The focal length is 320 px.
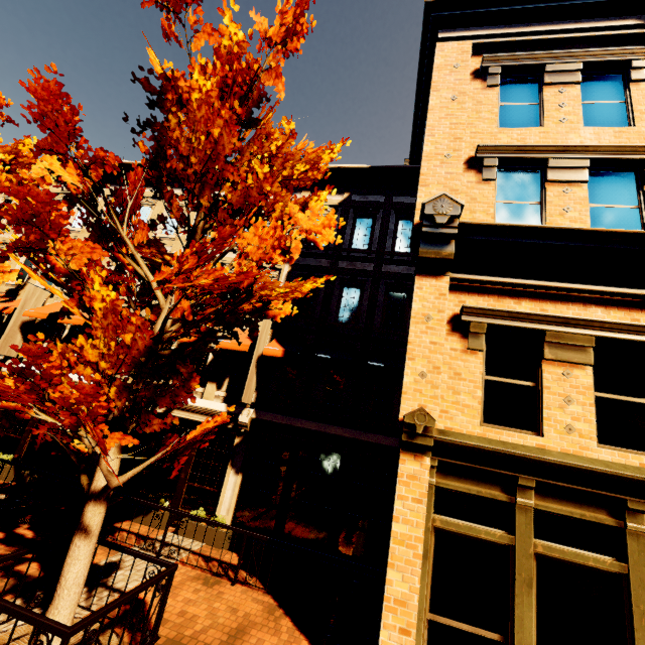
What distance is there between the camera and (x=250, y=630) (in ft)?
19.0

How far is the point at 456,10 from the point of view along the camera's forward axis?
8.73m

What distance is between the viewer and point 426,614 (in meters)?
5.00

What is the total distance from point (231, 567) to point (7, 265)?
11.1 m

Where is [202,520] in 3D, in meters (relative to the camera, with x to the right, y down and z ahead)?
(-2.89, 4.75, 7.74)

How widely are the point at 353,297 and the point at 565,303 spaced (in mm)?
6406

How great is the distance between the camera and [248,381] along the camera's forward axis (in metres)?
10.0

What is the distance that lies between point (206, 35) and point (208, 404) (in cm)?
937

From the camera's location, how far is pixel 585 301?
6.20 meters

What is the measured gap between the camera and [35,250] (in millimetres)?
4312

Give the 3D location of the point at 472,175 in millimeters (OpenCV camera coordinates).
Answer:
(3464, -3394, 7465)

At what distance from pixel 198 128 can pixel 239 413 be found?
802 cm

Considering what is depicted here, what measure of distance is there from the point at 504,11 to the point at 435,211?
6.76 meters

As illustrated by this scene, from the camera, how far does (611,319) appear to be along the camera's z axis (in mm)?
6008

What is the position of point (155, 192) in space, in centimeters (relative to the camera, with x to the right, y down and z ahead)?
(-293, -227, 566)

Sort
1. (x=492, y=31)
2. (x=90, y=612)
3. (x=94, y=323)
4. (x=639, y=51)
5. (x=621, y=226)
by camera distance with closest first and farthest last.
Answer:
1. (x=94, y=323)
2. (x=90, y=612)
3. (x=621, y=226)
4. (x=639, y=51)
5. (x=492, y=31)

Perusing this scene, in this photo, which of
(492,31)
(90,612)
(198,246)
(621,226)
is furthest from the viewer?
(492,31)

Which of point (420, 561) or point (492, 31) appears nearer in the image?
point (420, 561)

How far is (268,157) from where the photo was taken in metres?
5.51

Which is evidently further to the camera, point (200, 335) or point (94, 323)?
point (200, 335)

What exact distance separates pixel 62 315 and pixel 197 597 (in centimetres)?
600

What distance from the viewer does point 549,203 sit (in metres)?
6.91

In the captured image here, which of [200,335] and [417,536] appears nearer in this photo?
[417,536]
